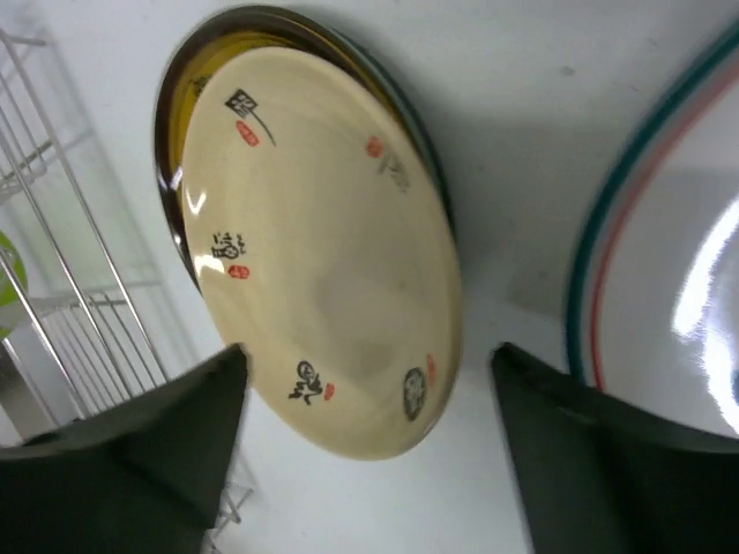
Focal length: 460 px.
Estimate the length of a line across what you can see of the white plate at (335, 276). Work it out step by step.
Physical size: about 14.6 cm
Edges: (256, 50), (391, 455)
Size in the image = sqrt((391 - 256)^2 + (455 - 50)^2) = 427 px
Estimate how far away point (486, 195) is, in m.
0.15
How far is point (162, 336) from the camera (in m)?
0.35
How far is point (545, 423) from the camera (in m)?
0.10
